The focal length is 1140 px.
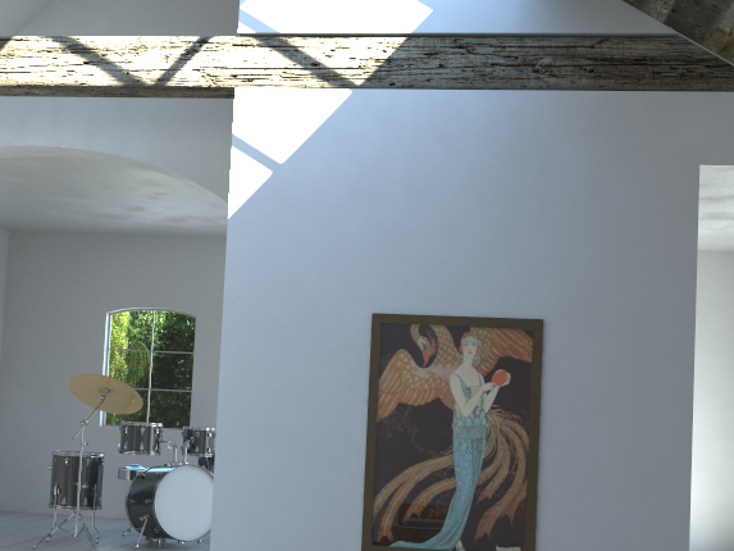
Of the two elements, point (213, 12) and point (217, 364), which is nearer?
point (213, 12)

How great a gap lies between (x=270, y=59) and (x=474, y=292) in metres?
1.41

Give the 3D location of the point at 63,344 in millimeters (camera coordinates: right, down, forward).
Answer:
(-3172, 713, 11698)

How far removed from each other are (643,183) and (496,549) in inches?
66.2

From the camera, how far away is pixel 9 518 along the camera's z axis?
1077 centimetres

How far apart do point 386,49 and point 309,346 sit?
1.37 meters

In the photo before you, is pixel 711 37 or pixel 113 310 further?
pixel 113 310

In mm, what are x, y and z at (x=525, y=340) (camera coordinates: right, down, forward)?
(680, 280, 4918)

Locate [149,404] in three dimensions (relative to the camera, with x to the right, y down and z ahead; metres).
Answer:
(-2.26, 1.34, 11.65)

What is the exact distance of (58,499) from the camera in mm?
9149

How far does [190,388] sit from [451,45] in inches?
283

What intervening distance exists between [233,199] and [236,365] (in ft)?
2.46

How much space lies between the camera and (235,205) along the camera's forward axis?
5108 millimetres

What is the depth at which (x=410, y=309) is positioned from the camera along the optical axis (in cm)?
498

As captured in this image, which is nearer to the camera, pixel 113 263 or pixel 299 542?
pixel 299 542

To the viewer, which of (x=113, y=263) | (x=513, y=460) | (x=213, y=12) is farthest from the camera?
(x=113, y=263)

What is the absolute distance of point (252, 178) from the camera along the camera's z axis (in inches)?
202

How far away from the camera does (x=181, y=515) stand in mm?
9031

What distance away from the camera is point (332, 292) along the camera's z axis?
502 centimetres

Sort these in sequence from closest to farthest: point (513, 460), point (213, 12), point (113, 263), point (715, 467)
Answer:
1. point (513, 460)
2. point (213, 12)
3. point (715, 467)
4. point (113, 263)

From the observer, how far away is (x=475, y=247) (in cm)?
499

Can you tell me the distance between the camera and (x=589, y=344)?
4.90 meters

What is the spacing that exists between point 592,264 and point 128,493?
18.5 feet
